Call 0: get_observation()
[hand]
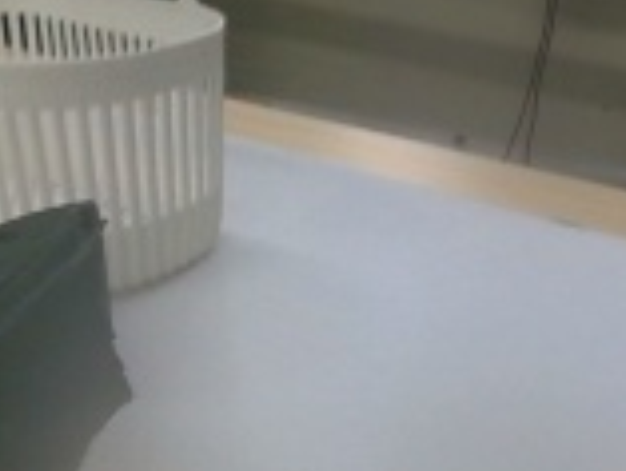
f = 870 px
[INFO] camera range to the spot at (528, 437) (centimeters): 28.1
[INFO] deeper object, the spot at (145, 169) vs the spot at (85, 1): spot at (85, 1)
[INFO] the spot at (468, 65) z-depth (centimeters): 156.5
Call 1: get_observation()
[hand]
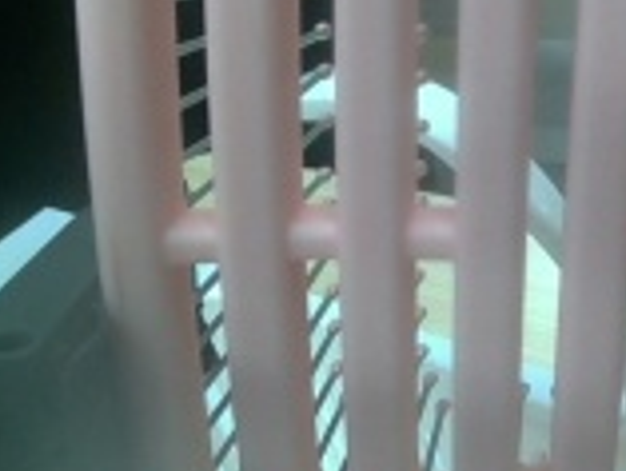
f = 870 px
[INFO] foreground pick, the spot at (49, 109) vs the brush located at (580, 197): brush located at (580, 197)
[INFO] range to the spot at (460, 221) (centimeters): 6.8
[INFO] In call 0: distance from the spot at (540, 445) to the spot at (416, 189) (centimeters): 19.8
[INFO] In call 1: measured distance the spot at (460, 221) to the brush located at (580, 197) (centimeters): 1.0
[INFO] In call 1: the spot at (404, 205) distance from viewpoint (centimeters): 6.9
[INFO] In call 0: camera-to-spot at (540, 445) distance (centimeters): 27.8
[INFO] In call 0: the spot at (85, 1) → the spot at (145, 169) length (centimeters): 11.7
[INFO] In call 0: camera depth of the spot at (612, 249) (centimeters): 38.9
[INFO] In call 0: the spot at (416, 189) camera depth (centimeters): 45.3
